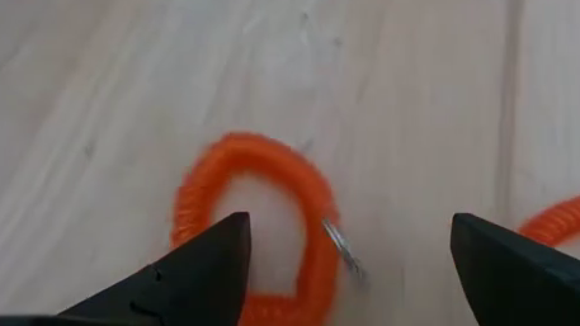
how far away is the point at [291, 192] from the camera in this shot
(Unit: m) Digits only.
0.119

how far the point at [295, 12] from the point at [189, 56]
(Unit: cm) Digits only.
4.1

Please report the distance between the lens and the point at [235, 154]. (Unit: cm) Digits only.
11.9

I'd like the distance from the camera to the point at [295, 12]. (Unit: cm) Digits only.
14.7

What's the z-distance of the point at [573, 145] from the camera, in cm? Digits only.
13.2

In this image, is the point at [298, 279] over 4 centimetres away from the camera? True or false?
true

